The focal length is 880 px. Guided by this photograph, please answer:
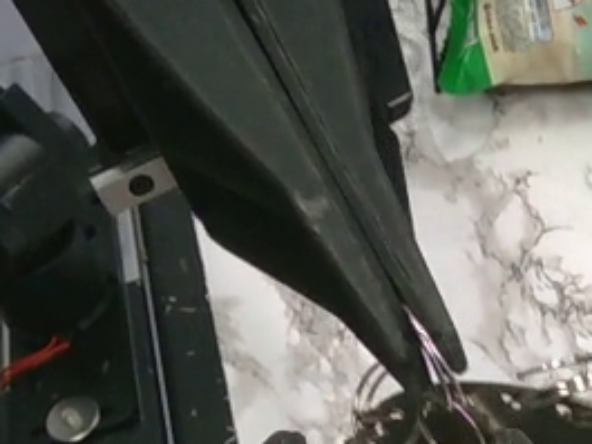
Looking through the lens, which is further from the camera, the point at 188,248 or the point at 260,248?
the point at 188,248

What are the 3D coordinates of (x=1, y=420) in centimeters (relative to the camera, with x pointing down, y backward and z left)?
(11.4, -51.9, 16.7)

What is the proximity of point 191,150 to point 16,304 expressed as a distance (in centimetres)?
36.8

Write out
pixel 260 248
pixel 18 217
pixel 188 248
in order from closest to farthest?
pixel 260 248, pixel 18 217, pixel 188 248

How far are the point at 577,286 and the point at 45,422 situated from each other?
1.029 feet

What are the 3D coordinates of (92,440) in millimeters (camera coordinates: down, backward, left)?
(122, -496, 112)

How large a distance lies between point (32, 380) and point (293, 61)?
0.42m

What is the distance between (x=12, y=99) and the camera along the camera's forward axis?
47.4 cm

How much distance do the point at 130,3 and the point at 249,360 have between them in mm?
375

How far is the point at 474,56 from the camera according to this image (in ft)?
1.89

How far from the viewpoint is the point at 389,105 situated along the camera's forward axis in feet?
0.72

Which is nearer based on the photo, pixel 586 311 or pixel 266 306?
pixel 586 311

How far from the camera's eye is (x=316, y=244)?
16.1cm

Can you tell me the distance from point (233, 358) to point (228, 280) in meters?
0.06

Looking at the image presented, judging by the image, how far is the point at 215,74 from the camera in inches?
6.32

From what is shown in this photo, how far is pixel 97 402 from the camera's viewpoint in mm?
507

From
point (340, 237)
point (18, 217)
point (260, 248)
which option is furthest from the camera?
point (18, 217)

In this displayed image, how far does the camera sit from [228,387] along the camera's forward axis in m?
0.51

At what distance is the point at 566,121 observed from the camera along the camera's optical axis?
0.60 m

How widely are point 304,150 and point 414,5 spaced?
23.69 inches

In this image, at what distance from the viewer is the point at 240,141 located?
16.0cm

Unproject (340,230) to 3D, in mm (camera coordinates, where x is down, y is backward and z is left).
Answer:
(2, -159, -8)
